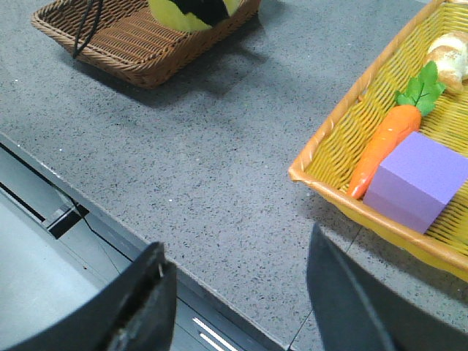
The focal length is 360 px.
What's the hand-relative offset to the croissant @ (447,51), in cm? right: 25.5 centimeters / up: 4.8 centimeters / forward: 36.3 centimeters
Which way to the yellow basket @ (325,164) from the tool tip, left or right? right
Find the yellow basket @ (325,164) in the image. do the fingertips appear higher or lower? lower
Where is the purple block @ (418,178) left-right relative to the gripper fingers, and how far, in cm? right: 15.2 centimeters
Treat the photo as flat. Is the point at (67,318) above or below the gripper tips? below
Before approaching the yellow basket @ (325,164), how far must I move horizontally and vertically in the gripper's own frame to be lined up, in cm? right: 8.7 centimeters / down: 4.9 centimeters
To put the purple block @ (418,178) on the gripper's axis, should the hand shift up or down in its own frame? down
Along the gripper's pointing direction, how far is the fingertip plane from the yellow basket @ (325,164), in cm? roughly 23.2 centimeters
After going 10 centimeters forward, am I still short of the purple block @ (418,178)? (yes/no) yes
